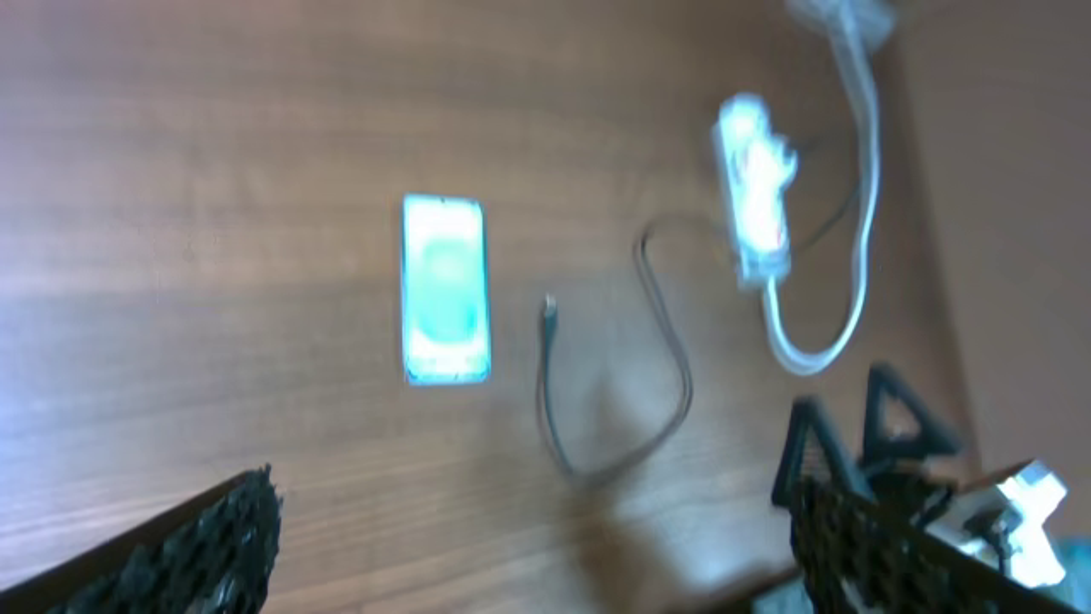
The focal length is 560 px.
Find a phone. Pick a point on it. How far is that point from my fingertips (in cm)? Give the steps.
Where the fingertips would meet: pixel (541, 504), depth: about 9.5 cm
Phone: pixel (445, 265), depth: about 46.3 cm
Forward = object depth - fingertip depth = 46.3 - 9.5 = 36.8 cm
Right of the fingertips: about -8.3 cm
Down from the fingertips: about -7.0 cm
Total distance = sqrt(forward^2 + right^2 + down^2) = sqrt(36.8^2 + (-8.3)^2 + (-7.0)^2) = 38.4 cm
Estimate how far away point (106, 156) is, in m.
0.36
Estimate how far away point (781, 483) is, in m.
0.38
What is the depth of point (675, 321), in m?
0.57
